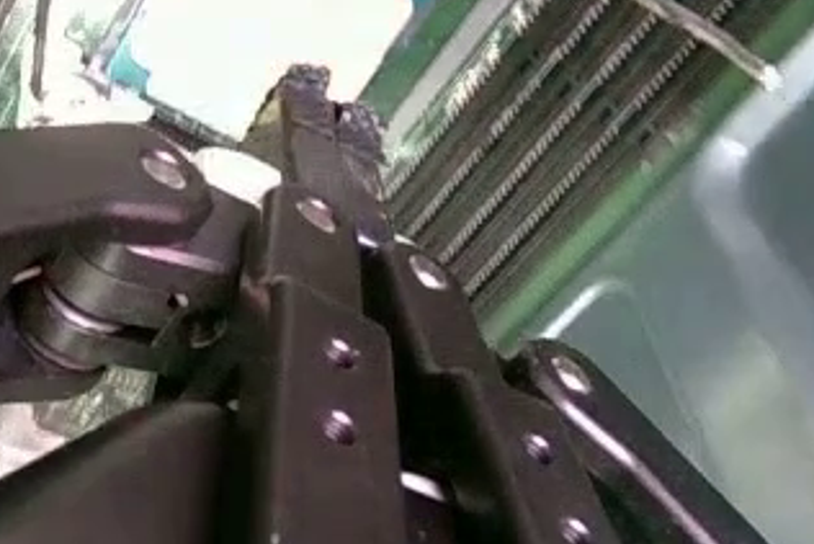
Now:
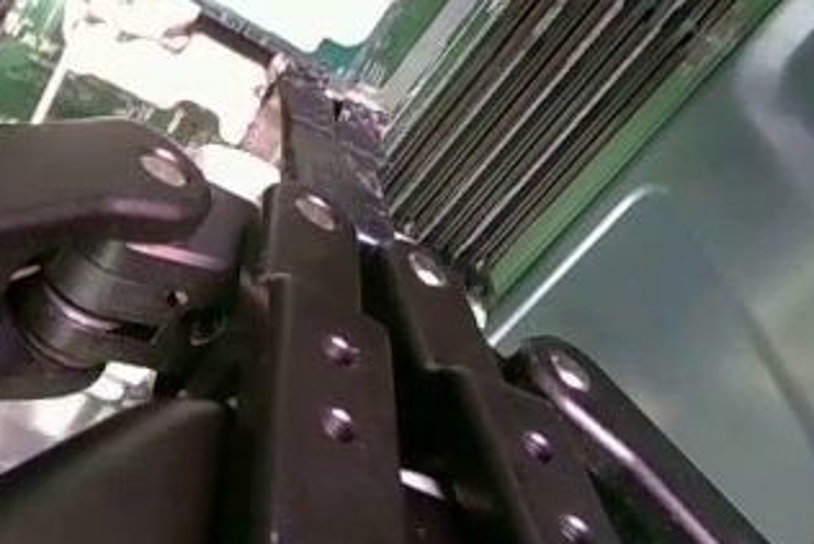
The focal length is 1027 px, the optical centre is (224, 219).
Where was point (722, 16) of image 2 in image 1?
[678, 116]
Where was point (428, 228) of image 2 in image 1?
hidden
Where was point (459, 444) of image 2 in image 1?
on the gripper
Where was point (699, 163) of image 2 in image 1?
[657, 263]
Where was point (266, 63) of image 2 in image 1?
hidden
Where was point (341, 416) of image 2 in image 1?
on the gripper
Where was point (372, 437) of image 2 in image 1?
on the gripper
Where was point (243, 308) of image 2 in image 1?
on the gripper
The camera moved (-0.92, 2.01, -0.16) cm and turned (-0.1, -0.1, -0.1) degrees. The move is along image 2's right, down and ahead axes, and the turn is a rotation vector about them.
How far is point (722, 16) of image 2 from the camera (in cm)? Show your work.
In image 1: (678, 116)
Lens distortion: small
Corrected for the turn = (678, 116) rotated by (0.1, 0.1, 0.1) degrees = (680, 115)
Disparity in y = 115 - 16 = 99 px
Pixels from centre = 115 - 219 = -104 px
Depth = (focal length * move down - pixels from centre * move ahead) / disparity = (1027 * 2.01 - (-104) * (-0.16)) / 99 = (2064.27 - 16.64) / 99 = 2047.63 / 99 = 20.7 cm
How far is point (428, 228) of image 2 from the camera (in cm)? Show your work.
In image 1: hidden, so can't triangulate
Depth by eye: about 23.7 cm
